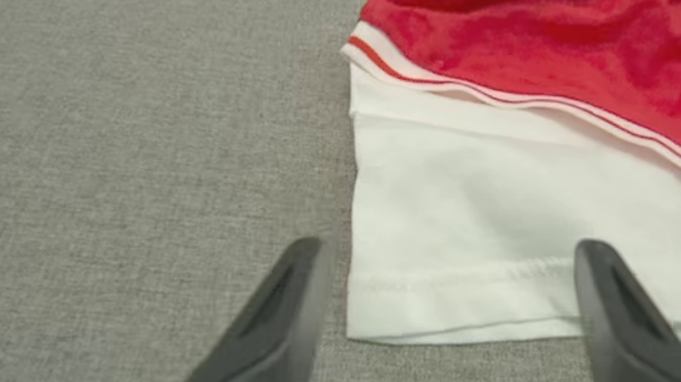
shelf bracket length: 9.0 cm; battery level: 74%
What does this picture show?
Red and white fabric lies on a grey woven-looking surface, with two dark gripper fingers at the bottom edge.

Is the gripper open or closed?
The gripper is open, with its two fingers apart.

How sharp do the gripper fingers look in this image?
Blurry and out of focus

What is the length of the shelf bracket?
The shelf bracket is 9.0 cm long.

distance camera the spot at pixel (116, 297)
Measure in inches.
6.5in

